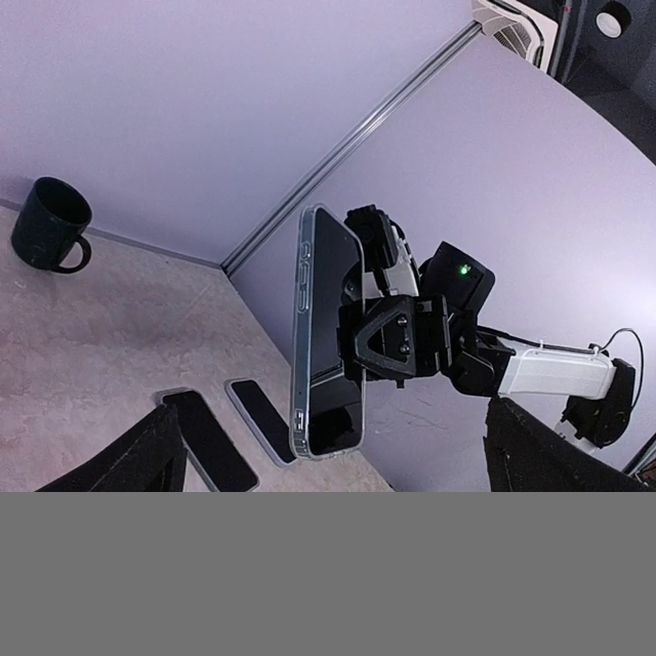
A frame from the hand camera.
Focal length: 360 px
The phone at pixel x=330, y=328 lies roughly 11 cm from the fingertips.
